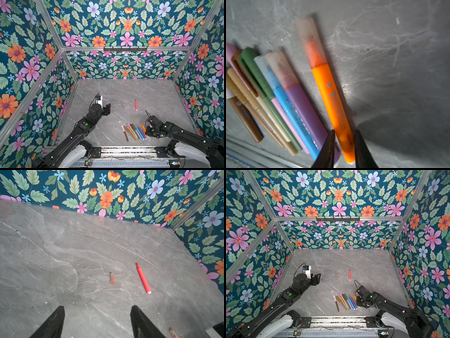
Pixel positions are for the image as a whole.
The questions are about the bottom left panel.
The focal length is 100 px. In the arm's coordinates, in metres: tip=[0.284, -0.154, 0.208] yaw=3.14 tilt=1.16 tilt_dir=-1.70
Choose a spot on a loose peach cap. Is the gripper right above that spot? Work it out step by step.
Loose peach cap: at (113, 278)
Spot straight below the gripper: (75, 329)
Offset right in the image ≈ 0.110 m
Offset up in the image ≈ 0.136 m
Image right, in the arm's axes = (cos(yaw), sin(yaw)) = (cos(3.14), sin(3.14)) = (-1.000, 0.002)
Image up, in the arm's axes = (-sin(yaw), cos(yaw)) = (-0.002, -1.000)
Move = offset right × image right + offset up × image up = 0.110 × (-1.000, 0.002) + 0.136 × (-0.002, -1.000) = (-0.110, -0.136) m
Goal = tip + move = (0.284, -0.154) + (-0.110, -0.136) = (0.174, -0.290) m
Length of the move = √((-0.110)² + (-0.136)²) = 0.175 m
Lined up (within 0.02 m)? 0.175 ≥ 0.02, so no
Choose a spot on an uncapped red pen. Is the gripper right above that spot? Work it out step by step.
Uncapped red pen: at (143, 278)
Spot straight below the gripper: (75, 329)
Offset right in the image ≈ 0.242 m
Offset up in the image ≈ 0.153 m
Image right, in the arm's axes = (cos(yaw), sin(yaw)) = (cos(3.14), sin(3.14)) = (-1.000, 0.002)
Image up, in the arm's axes = (-sin(yaw), cos(yaw)) = (-0.002, -1.000)
Move = offset right × image right + offset up × image up = 0.242 × (-1.000, 0.002) + 0.153 × (-0.002, -1.000) = (-0.242, -0.153) m
Goal = tip + move = (0.284, -0.154) + (-0.242, -0.153) = (0.042, -0.307) m
Length of the move = √((-0.242)² + (-0.153)²) = 0.286 m
Lined up (within 0.02 m)? 0.286 ≥ 0.02, so no
